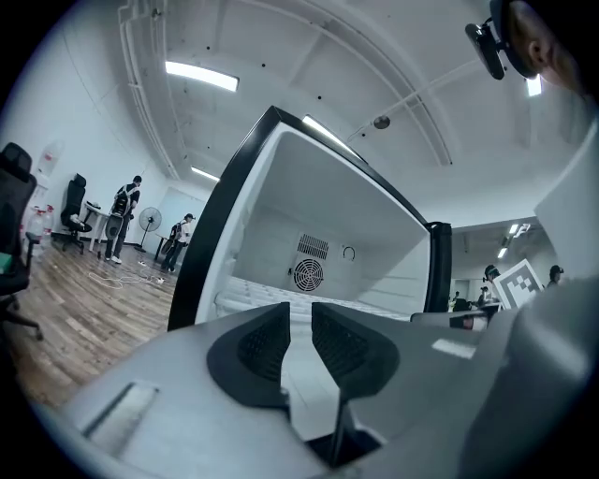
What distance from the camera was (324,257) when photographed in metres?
0.366

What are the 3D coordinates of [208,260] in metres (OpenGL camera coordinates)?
(-0.069, -0.019, -0.093)

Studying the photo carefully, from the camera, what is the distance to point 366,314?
0.234 feet

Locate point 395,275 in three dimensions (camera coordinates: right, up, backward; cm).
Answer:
(23.0, -9.8, -30.0)

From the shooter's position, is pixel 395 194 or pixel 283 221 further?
pixel 283 221

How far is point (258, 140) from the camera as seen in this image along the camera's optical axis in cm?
12.0

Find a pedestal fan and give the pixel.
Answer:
[148,224]

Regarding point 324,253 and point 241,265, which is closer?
point 241,265

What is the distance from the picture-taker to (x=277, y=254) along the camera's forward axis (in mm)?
313

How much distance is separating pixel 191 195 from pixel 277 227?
461.2cm

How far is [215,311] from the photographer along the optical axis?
0.362 ft

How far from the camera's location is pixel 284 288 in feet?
1.010

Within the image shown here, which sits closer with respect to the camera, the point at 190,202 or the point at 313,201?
the point at 313,201

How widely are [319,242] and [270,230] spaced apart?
132mm

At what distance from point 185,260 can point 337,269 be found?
35.5 centimetres

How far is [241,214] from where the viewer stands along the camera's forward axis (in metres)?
0.111

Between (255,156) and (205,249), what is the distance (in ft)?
0.300

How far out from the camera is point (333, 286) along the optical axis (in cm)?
36.5
